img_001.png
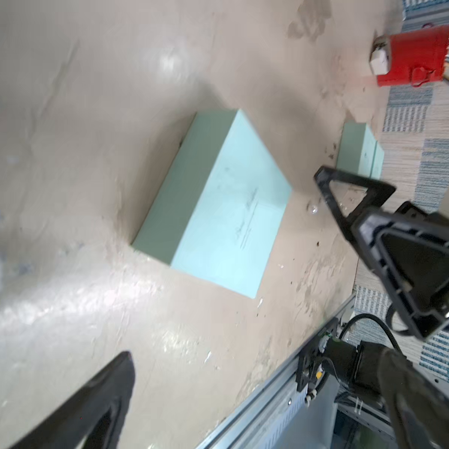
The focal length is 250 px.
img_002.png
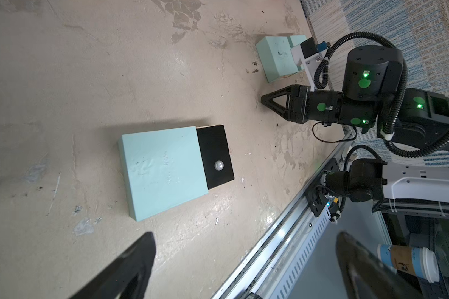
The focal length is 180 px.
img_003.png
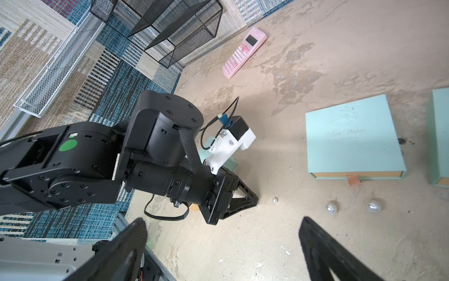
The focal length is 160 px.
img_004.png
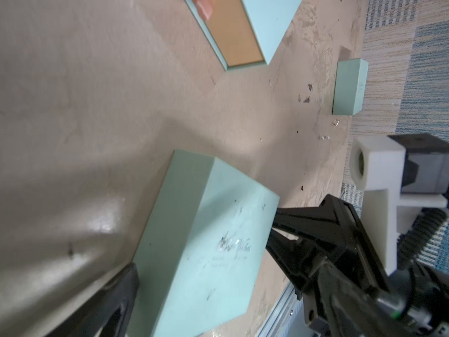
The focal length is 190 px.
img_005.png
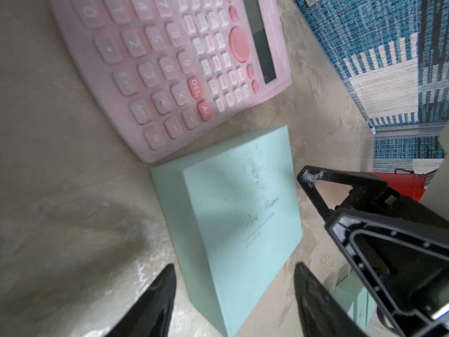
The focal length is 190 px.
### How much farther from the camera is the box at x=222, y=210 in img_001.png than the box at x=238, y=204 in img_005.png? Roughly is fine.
5 centimeters

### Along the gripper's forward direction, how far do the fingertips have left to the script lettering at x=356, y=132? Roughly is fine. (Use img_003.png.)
~13 centimeters

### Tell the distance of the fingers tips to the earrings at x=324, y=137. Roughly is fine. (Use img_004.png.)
~30 centimeters

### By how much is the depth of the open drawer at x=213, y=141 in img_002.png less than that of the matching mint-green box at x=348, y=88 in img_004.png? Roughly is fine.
5 centimeters

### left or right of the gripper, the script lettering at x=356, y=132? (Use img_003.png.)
right

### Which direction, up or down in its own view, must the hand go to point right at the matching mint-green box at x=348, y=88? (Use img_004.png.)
up

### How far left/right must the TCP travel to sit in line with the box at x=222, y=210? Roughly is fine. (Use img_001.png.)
left 2 centimeters

